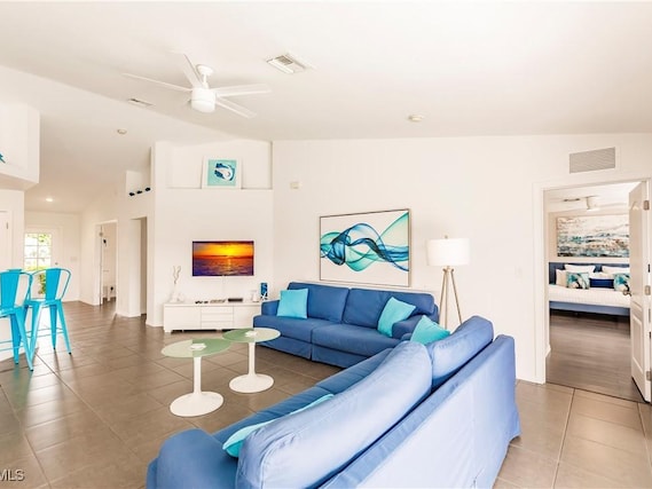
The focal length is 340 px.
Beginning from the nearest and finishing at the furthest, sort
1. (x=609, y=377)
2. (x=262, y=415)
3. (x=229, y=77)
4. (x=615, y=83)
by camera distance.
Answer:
(x=262, y=415) → (x=615, y=83) → (x=229, y=77) → (x=609, y=377)

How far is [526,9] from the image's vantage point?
73.1 inches

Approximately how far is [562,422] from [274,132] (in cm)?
456

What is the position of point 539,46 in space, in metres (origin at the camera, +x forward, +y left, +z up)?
(2.14, -1.30, 1.21)

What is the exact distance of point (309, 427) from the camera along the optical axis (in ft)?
3.60

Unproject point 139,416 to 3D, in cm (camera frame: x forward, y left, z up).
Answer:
(268, 151, -139)

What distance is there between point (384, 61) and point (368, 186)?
2.29 m

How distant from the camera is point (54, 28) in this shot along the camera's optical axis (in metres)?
2.53

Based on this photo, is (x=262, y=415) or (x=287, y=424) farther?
(x=262, y=415)

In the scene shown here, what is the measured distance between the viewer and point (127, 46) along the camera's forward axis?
2.70m

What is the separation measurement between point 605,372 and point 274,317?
12.7 feet

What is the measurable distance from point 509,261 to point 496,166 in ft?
3.50

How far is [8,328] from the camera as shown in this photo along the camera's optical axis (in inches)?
157

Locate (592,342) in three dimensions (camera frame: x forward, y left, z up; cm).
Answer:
(503, -381, -141)

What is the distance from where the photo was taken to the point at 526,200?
371cm

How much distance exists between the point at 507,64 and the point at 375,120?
5.50 feet

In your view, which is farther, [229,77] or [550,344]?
[550,344]

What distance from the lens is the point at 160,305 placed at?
5.71 meters

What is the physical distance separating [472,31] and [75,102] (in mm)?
4737

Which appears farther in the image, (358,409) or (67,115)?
(67,115)

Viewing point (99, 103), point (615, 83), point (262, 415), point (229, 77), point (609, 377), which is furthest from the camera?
point (99, 103)

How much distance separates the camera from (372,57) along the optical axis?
254cm

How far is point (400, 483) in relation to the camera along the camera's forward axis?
115cm
